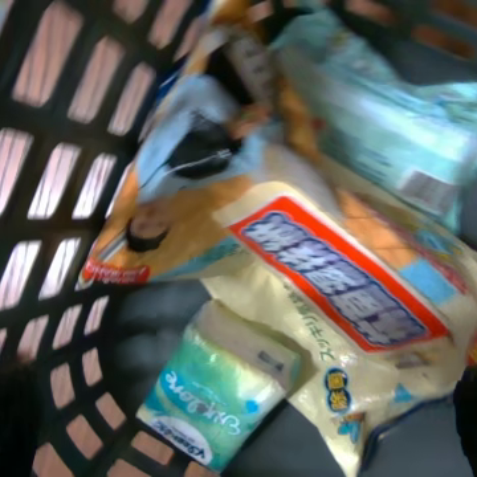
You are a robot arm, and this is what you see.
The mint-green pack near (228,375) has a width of 2.0 inches.
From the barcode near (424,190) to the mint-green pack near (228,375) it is 4.8 inches.
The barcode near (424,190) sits 7.5 inches from the camera.
